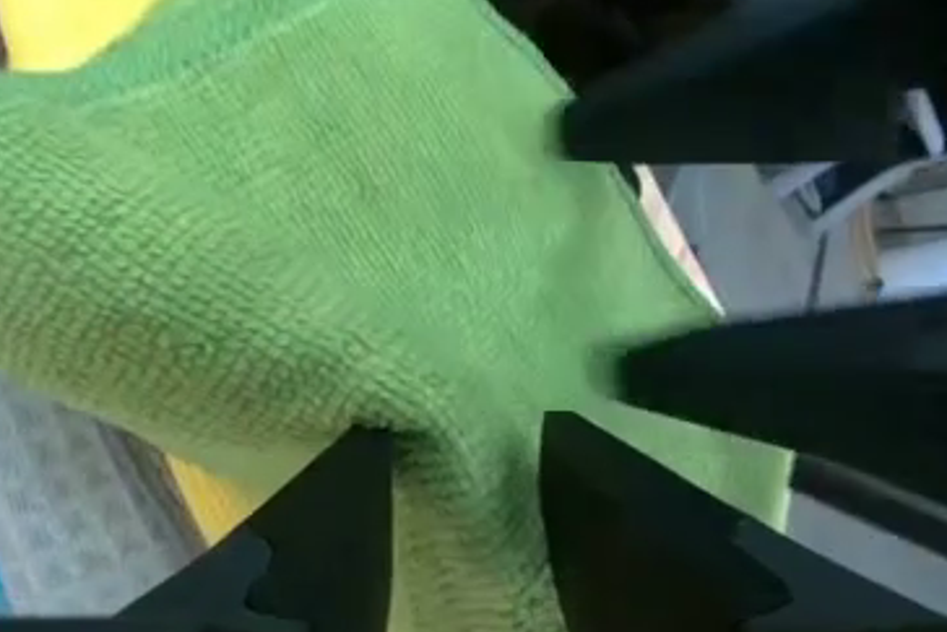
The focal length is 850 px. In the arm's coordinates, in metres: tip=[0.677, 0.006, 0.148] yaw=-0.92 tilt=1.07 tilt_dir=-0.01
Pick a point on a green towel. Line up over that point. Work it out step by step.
Green towel: at (323, 274)
Spot straight below the gripper: (462, 453)
Gap right in the picture ≈ -0.016 m
Gap up in the picture ≈ 0.024 m
Picture right, in the arm's axes = (cos(yaw), sin(yaw)) = (cos(-0.92), sin(-0.92)) = (0.606, -0.796)
Picture up, in the arm's axes = (-sin(yaw), cos(yaw)) = (0.796, 0.606)
Move = gap right × picture right + gap up × picture up = -0.016 × (0.606, -0.796) + 0.024 × (0.796, 0.606) = (0.009, 0.027) m
New position = tip + move = (0.677, 0.006) + (0.009, 0.027) = (0.686, 0.033) m
Distance to move = √(0.009² + 0.027²) = 0.028 m
Lined up before moving (within 0.02 m)? 0.028 ≥ 0.02, so no
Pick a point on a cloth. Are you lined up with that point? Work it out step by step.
Cloth: at (453, 544)
Spot straight below the gripper: (462, 453)
Gap right in the picture ≈ 0.003 m
Gap up in the picture ≈ -0.011 m
Picture right, in the arm's axes = (cos(yaw), sin(yaw)) = (cos(-0.92), sin(-0.92)) = (0.606, -0.796)
Picture up, in the arm's axes = (-sin(yaw), cos(yaw)) = (0.796, 0.606)
Move = gap right × picture right + gap up × picture up = 0.003 × (0.606, -0.796) + (-0.011) × (0.796, 0.606) = (-0.007, -0.009) m
New position = tip + move = (0.677, 0.006) + (-0.007, -0.009) = (0.670, -0.003) m
Distance to move = √((-0.007)² + (-0.009)²) = 0.011 m
Lined up (within 0.02 m)? 0.011 < 0.02, so yes
